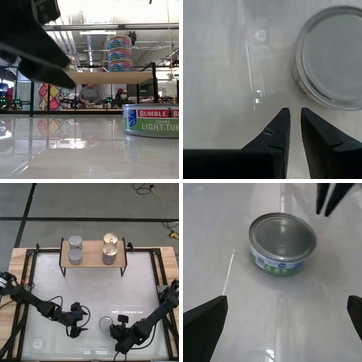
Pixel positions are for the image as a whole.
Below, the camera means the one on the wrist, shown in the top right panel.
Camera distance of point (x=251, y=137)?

149 millimetres

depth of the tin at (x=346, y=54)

114 millimetres

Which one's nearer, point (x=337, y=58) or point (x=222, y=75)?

point (x=337, y=58)

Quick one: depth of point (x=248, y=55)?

158 millimetres

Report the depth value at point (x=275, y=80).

155 millimetres

